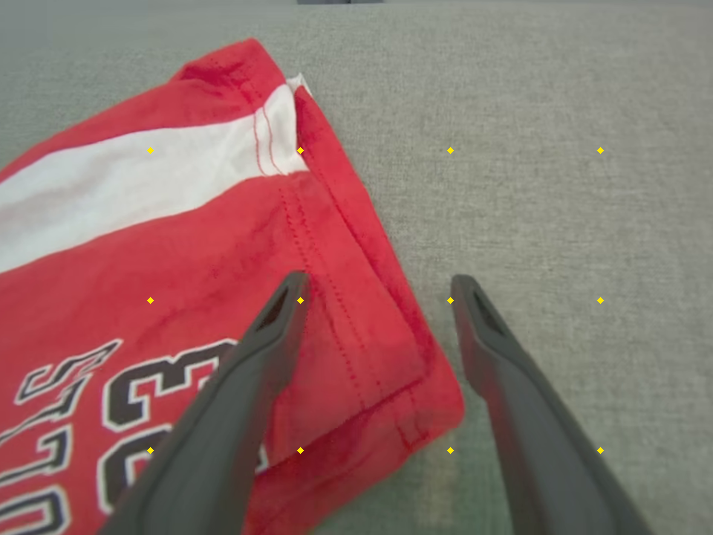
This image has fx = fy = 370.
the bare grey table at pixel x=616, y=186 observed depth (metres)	0.12
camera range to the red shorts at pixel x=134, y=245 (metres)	0.12
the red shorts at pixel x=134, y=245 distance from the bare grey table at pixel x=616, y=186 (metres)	0.16
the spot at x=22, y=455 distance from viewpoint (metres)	0.08
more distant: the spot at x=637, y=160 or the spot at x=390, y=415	spot at x=637, y=160
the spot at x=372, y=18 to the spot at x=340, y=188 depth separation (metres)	0.05
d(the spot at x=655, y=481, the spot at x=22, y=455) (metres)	0.15
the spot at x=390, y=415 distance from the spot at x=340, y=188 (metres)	0.08
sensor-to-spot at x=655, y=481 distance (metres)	0.09
